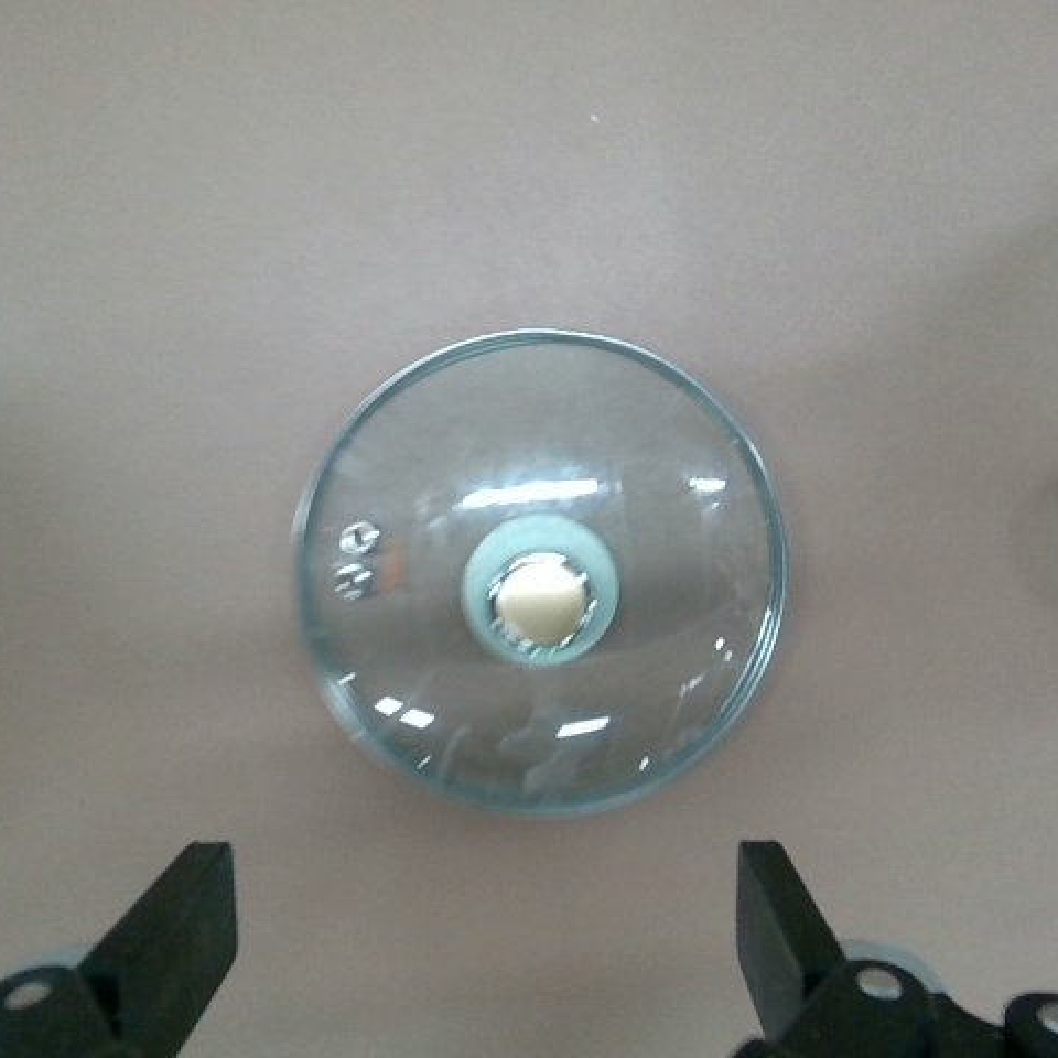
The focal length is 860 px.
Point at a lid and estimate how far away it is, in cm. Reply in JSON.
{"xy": [541, 452], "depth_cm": 41.4}
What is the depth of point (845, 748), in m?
0.436
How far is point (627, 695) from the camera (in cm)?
42.9
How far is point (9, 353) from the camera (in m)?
0.401
